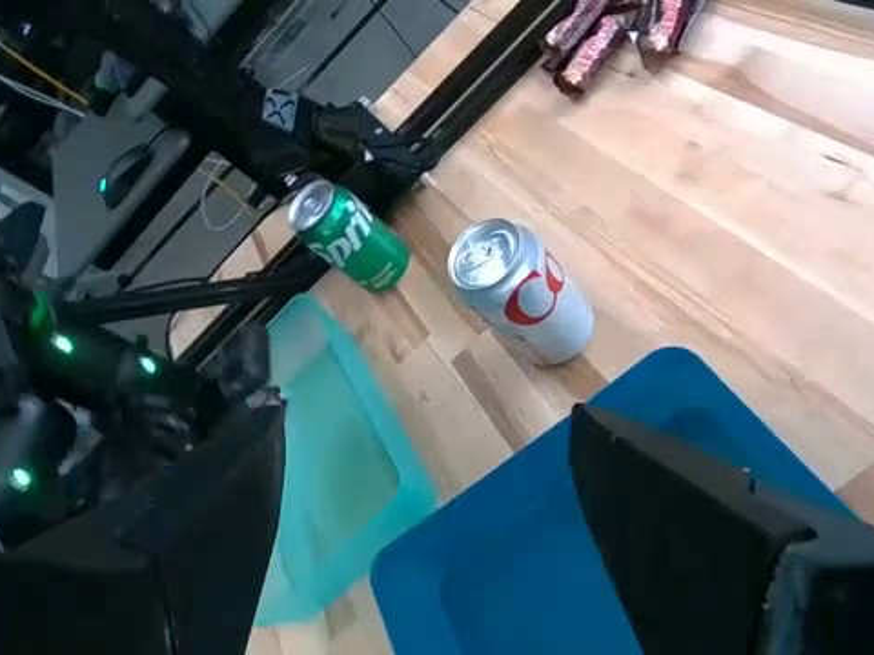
Question: The silver can at x=510, y=281 closer than 10 centimetres to the fingertips? Reply YES or NO.
Answer: NO.

